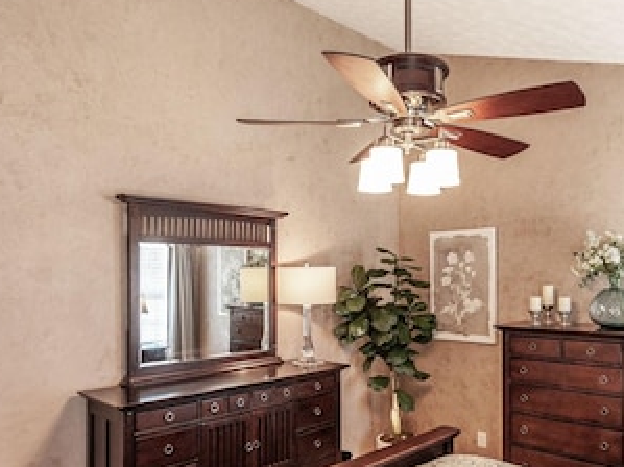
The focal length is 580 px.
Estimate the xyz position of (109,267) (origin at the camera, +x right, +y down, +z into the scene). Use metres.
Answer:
(-1.10, 0.20, 3.33)

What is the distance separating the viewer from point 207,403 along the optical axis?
3176mm

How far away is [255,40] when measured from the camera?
162 inches

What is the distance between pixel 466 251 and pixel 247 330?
1.84 metres

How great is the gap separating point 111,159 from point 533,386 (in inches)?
112

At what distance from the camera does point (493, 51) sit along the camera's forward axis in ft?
13.6

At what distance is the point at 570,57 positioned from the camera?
3.85 m

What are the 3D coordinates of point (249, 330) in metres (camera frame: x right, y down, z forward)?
(-0.41, 0.67, 3.99)

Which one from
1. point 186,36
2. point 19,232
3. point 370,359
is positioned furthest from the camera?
point 370,359

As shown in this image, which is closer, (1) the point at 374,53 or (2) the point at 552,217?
(2) the point at 552,217

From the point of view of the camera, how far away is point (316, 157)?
4.50 meters

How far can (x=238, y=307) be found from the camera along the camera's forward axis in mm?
3947

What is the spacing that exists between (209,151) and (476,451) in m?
3.04

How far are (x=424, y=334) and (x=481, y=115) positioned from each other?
8.79 feet

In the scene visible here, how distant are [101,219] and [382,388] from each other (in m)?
2.42

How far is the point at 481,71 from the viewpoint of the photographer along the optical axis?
4.63 meters

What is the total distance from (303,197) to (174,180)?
108cm

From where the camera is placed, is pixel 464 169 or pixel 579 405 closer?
pixel 579 405

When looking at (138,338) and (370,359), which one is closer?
(138,338)

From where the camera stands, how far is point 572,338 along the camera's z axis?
3.35 m

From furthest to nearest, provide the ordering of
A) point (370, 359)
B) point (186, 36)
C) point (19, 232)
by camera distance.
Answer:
point (370, 359)
point (186, 36)
point (19, 232)

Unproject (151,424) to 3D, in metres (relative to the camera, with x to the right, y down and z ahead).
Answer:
(-0.79, 0.96, 2.93)

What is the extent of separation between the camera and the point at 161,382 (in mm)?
3392
